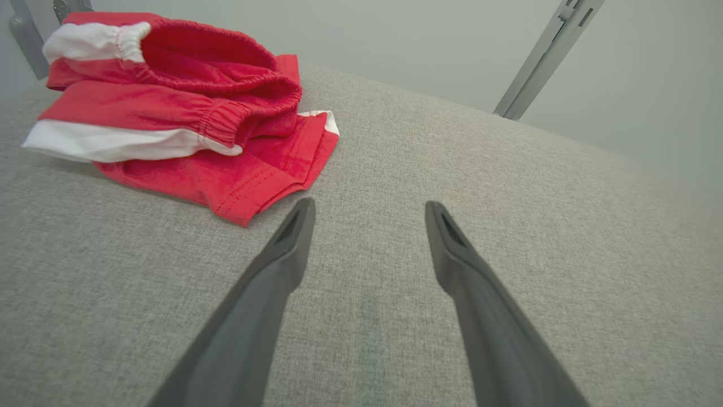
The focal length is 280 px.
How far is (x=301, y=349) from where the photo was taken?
123mm

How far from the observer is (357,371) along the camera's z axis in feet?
0.40

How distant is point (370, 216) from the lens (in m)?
0.18

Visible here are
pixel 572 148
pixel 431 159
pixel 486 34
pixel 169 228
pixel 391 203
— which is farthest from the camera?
pixel 486 34

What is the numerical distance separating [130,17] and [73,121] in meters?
0.07

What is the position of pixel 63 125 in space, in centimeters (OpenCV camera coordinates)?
(-16.0, -3.7, 14.0)

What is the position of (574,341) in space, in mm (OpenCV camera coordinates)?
(123, 84, 152)

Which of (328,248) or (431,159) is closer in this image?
(328,248)

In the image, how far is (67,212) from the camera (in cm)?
13.9

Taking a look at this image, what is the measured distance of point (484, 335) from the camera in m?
0.06

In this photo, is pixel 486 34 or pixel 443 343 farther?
pixel 486 34

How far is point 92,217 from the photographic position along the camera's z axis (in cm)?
14.0

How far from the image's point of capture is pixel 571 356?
14.6 centimetres

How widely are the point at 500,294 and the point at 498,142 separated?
263mm

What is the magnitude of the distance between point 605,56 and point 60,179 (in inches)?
33.19

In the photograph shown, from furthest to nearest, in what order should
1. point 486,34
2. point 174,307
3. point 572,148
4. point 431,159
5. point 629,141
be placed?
point 629,141, point 486,34, point 572,148, point 431,159, point 174,307

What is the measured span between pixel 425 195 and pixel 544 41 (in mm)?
568

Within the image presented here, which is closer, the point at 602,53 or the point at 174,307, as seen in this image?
the point at 174,307

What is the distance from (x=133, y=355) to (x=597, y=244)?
0.980 feet

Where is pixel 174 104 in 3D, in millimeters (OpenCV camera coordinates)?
(-96, -46, 139)

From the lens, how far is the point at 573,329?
15.7 cm

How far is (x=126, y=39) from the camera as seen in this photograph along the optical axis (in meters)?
0.14

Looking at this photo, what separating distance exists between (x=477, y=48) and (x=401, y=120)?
0.42 meters
